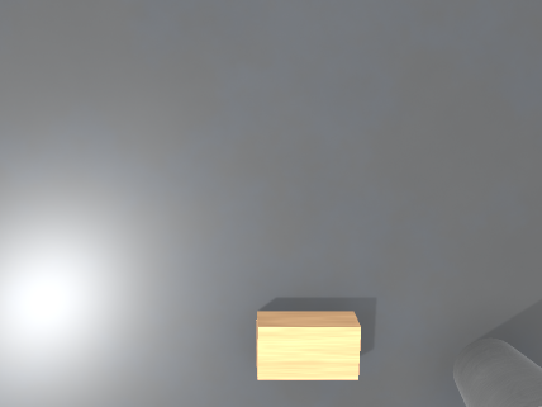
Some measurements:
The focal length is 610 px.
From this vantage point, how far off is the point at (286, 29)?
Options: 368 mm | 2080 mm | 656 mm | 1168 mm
368 mm
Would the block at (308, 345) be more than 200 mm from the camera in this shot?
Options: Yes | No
Yes
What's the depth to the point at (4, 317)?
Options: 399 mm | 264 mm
399 mm
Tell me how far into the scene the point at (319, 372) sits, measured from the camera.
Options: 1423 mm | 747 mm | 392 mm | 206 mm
392 mm
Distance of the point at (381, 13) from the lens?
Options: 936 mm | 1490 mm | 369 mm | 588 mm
369 mm
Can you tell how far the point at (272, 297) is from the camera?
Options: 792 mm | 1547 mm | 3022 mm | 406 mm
406 mm
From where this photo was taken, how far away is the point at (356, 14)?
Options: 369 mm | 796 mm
369 mm
